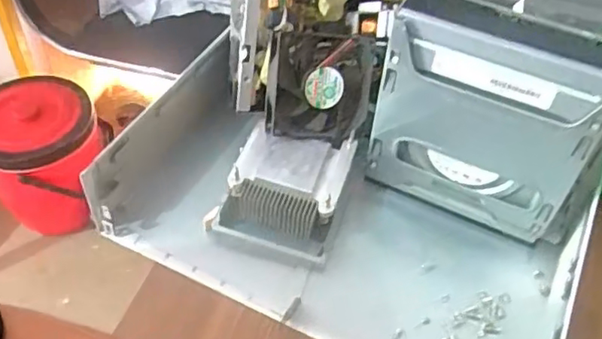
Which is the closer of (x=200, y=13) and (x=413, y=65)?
(x=413, y=65)

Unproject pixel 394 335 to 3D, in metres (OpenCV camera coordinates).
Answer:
(0.065, 0.116, 0.417)

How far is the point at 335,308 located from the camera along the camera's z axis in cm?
43.0

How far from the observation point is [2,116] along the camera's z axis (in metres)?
1.157

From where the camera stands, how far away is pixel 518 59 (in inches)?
14.96

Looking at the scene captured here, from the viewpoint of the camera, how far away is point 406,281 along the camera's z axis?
0.449m

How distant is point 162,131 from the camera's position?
498 mm

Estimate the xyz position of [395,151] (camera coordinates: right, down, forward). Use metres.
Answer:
(0.073, -0.014, 0.471)

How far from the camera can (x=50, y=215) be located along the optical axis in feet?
4.093

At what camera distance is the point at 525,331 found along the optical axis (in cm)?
42.4

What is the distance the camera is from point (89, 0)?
1.401 meters

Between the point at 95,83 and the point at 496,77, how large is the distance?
4.011 feet

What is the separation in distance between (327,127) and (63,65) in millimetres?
968

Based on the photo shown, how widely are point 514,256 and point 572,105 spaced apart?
139mm

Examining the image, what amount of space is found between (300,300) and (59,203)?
954 millimetres

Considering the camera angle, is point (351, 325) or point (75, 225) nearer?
point (351, 325)

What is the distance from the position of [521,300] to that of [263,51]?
0.891ft

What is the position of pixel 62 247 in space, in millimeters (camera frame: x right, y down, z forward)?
(-507, 165, 1257)

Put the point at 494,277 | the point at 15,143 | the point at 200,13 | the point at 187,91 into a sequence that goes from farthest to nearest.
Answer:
the point at 15,143 → the point at 200,13 → the point at 187,91 → the point at 494,277

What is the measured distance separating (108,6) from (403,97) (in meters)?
0.727

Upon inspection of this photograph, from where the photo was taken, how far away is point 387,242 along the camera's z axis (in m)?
0.476

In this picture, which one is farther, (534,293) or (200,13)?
(200,13)

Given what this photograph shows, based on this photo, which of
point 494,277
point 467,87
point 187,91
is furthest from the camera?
point 187,91
